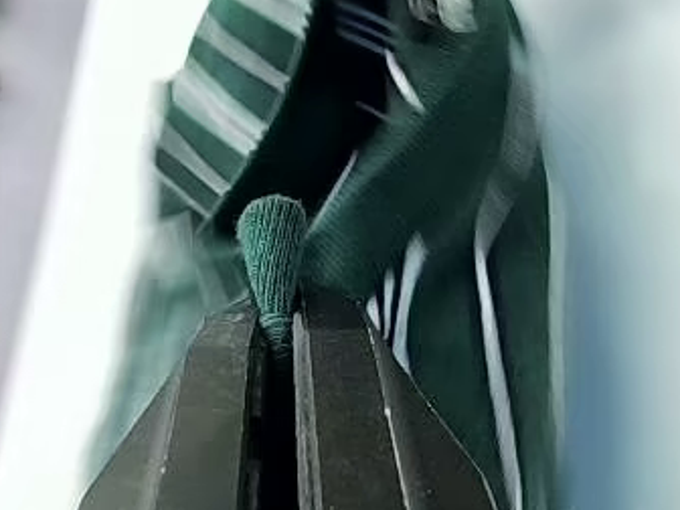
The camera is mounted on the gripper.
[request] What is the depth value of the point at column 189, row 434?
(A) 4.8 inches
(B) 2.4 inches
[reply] (B)
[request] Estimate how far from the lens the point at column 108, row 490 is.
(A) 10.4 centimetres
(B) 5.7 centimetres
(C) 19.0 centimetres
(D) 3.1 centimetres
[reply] (B)
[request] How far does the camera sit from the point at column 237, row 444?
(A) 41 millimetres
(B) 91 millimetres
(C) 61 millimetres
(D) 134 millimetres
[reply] (C)
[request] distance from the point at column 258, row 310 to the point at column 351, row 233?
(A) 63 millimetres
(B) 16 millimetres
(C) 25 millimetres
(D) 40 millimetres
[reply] (D)
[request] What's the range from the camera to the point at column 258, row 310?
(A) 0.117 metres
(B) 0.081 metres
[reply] (B)
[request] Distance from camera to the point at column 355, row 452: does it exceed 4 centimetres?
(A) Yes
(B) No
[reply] (A)
